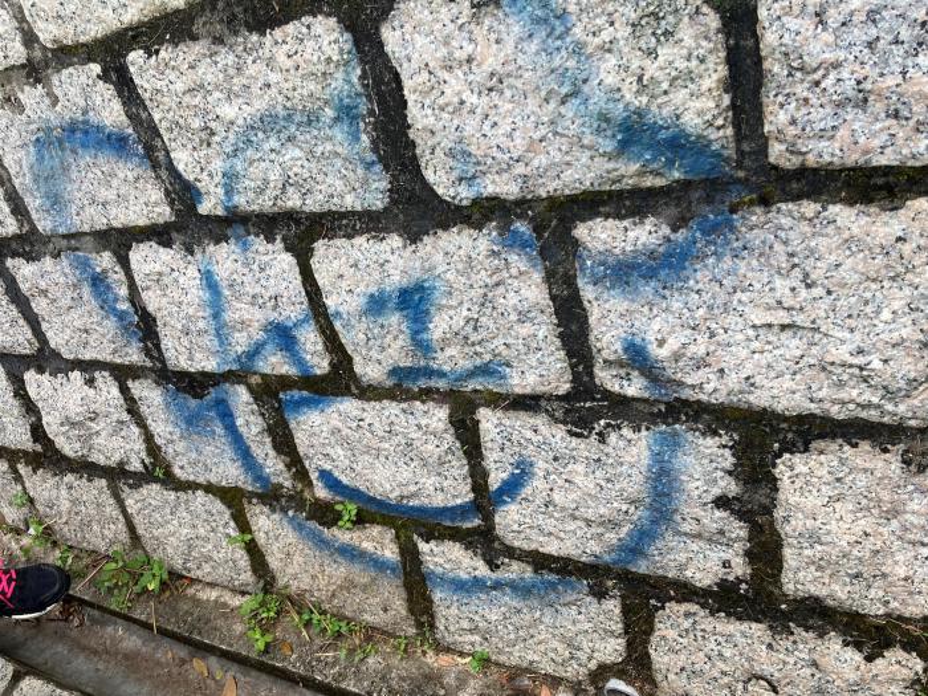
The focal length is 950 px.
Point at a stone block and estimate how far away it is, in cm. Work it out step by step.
Location: (617, 496)
Opposite edges: (484, 459), (747, 530)
Size in pixels = √((747 − 484)² + (530 − 459)²) = 272 px
True size ≈ 36.3 cm
Depth = focal length × true size / size in pixels = 950 × 36.3 / 272 = 126.8 cm
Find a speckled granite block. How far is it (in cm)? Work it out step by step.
Location: (765, 660)
Opposite edges: (651, 647), (916, 676)
Size in pixels = √((916 − 651)² + (676 − 647)²) = 267 px
True size ≈ 35.7 cm
Depth = focal length × true size / size in pixels = 950 × 35.7 / 267 = 127.0 cm
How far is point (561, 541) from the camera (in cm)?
133.6
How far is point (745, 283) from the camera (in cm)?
107.2
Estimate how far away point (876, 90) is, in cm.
95.1
